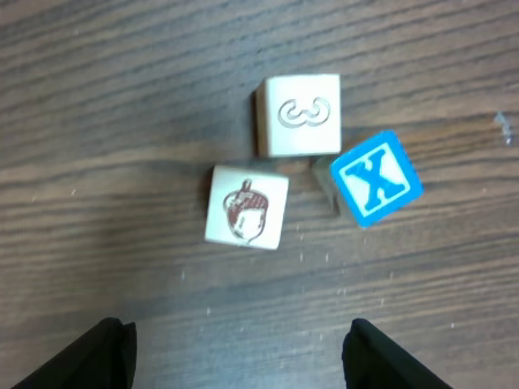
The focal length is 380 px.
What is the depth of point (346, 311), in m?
0.192
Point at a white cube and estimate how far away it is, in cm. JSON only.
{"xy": [246, 203], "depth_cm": 14.9}
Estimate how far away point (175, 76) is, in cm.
16.9
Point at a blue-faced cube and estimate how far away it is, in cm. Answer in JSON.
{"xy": [372, 172], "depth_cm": 15.0}
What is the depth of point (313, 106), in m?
0.145
